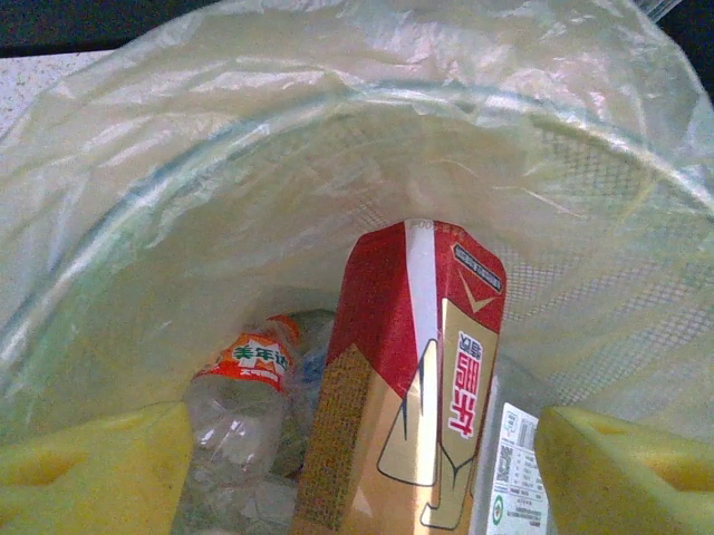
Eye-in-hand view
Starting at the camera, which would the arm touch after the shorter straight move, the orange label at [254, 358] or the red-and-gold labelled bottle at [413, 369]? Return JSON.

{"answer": "the red-and-gold labelled bottle"}

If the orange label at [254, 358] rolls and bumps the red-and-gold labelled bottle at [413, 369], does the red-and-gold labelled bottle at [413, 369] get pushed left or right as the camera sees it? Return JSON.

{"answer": "right"}

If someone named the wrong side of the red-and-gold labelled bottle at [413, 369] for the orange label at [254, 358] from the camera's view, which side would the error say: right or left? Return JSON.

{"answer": "right"}

